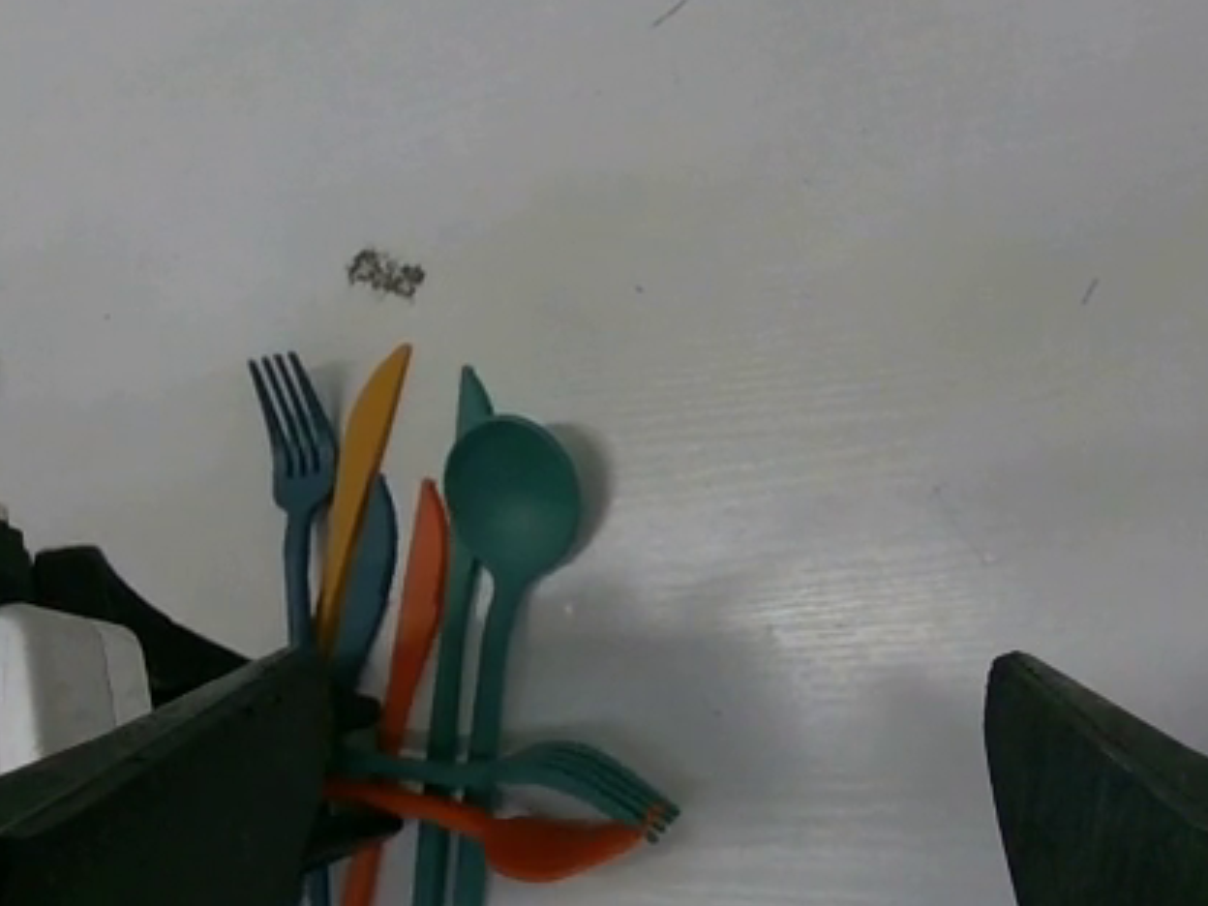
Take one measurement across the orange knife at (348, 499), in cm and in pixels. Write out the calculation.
Actual size ≈ 8.2 cm
Opposite edges: (317, 620), (386, 359)
Apparent size = sqrt((386 - 317)^2 + (620 - 359)^2) = 270 px
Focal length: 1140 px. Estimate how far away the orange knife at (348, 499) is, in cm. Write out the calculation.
Depth = focal length * actual size / apparent size = 1140 * 8.2 / 270 = 34.6 cm
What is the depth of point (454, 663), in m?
0.323
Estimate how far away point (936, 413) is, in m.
0.278
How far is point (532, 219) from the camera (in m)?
0.329
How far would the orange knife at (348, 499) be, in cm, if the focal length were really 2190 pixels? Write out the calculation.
Depth = focal length * actual size / apparent size = 2190 * 8.2 / 270 = 66.5 cm
